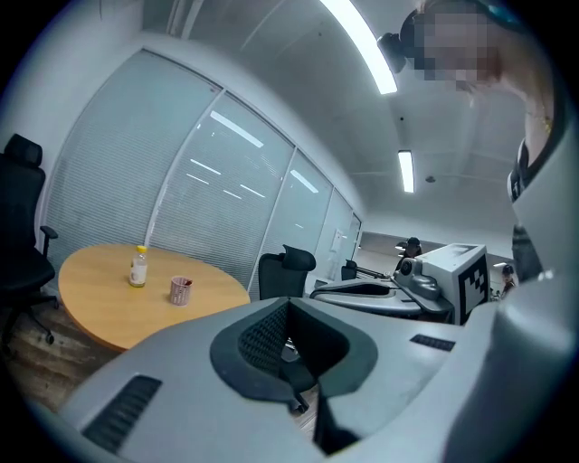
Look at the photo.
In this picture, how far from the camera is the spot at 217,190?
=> approx. 118.2 cm
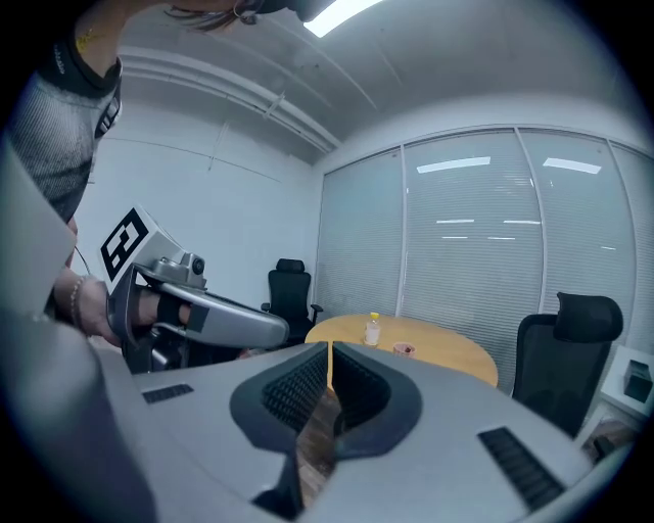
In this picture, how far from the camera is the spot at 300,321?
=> approx. 179.4 cm
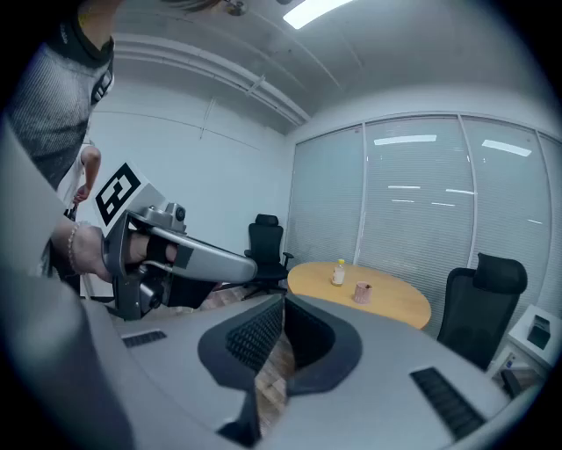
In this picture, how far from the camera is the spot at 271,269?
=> approx. 181.3 cm
